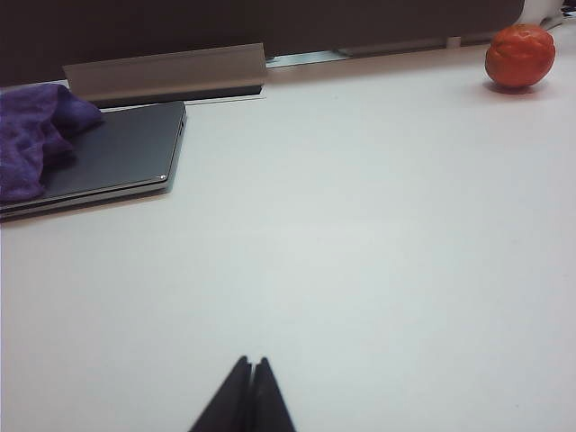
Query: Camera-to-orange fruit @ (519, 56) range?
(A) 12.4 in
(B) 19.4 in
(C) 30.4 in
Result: (B)
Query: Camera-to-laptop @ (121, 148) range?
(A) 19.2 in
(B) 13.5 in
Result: (A)
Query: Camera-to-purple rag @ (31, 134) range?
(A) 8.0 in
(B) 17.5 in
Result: (B)
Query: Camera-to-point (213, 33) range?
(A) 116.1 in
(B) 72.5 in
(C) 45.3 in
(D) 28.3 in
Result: (D)
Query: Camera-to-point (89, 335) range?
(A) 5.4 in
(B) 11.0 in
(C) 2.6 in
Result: (B)
